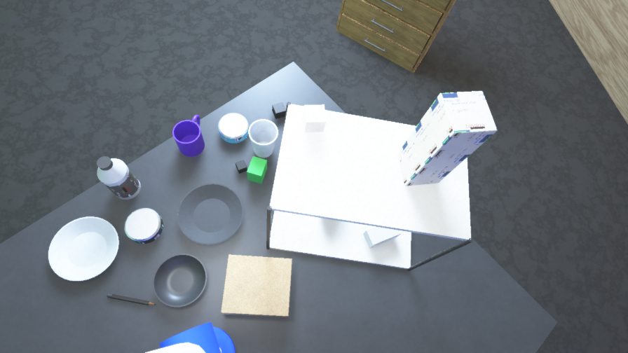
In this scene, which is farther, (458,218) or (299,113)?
(299,113)

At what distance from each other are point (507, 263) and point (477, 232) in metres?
0.217

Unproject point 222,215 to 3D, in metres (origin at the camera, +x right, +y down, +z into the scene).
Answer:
(-0.241, 0.102, 0.979)

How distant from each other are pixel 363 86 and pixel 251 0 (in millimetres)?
997

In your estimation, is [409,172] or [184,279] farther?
[184,279]

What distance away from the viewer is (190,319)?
2.874ft

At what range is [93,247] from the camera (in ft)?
2.983

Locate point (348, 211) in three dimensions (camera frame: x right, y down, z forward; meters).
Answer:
(0.063, 0.065, 0.681)

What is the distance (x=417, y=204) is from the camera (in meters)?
0.703

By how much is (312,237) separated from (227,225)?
0.732 feet

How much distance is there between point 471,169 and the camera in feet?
7.321

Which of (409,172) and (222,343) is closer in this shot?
(409,172)

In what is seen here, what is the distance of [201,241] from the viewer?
36.51 inches

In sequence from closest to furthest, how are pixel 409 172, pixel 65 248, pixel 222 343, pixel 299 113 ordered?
pixel 409 172
pixel 299 113
pixel 222 343
pixel 65 248

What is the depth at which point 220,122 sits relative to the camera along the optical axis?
3.455 feet

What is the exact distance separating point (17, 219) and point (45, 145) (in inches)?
16.14

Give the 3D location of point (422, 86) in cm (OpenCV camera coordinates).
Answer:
(71.0, -59.0, 243.9)

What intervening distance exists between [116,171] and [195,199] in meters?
0.200

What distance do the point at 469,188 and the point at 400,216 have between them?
1670mm

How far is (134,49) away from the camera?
2283mm

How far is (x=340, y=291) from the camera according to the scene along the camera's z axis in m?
0.943

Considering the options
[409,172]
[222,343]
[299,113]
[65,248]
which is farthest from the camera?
[65,248]

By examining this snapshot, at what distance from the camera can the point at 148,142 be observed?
205.1 centimetres
